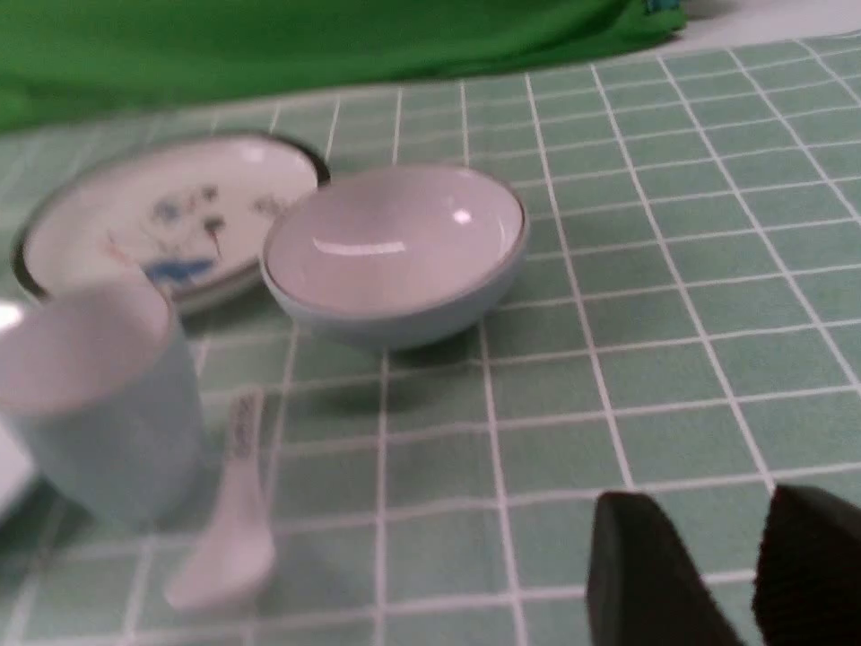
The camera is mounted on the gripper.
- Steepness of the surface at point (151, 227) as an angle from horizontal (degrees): 4 degrees
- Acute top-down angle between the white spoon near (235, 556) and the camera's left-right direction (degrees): 76 degrees
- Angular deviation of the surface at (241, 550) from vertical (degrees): 73 degrees
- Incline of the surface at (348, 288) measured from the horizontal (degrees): 51 degrees
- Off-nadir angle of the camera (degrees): 52 degrees
